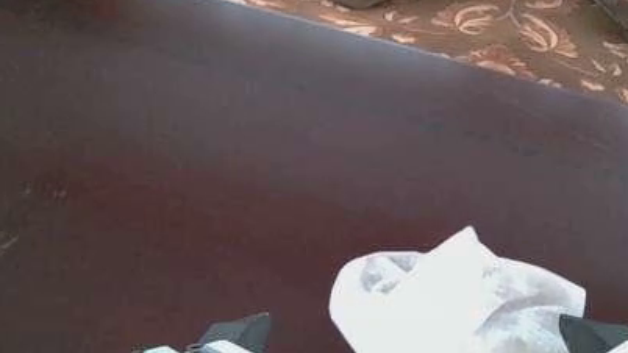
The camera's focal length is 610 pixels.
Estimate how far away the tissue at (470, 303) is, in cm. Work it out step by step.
Physical size ≈ 12.3 cm
Opposite edges: (330, 303), (586, 303)
Apparent size = 586 − 330 = 256 px
Depth = focal length × physical size / apparent size = 610 × 12.3 / 256 = 29.3 cm
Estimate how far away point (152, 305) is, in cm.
28.0
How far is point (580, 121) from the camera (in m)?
0.40
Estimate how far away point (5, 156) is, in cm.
32.9
